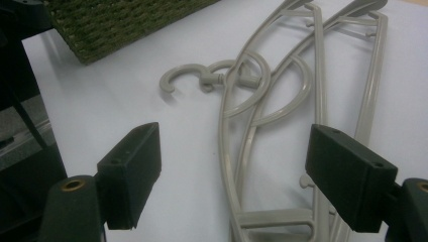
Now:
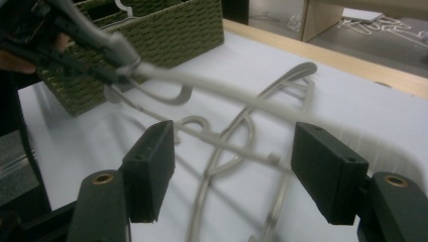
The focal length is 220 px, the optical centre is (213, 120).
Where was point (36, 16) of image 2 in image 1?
out of view
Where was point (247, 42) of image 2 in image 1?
out of view
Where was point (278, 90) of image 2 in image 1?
[334, 29]
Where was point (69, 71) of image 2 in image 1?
moved
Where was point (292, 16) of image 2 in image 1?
out of view
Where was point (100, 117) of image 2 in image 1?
[115, 65]
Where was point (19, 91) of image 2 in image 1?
[24, 41]
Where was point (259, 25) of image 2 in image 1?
out of view
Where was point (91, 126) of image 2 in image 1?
[105, 75]
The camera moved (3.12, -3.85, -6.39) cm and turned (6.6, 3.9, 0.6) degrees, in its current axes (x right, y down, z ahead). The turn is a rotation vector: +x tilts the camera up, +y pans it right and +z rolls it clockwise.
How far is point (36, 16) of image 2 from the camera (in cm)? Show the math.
Match in image 1: out of view, so can't triangulate
Depth ≈ 21.7 cm
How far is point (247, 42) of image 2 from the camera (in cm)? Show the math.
Match in image 1: out of view, so can't triangulate
Depth ≈ 53.6 cm
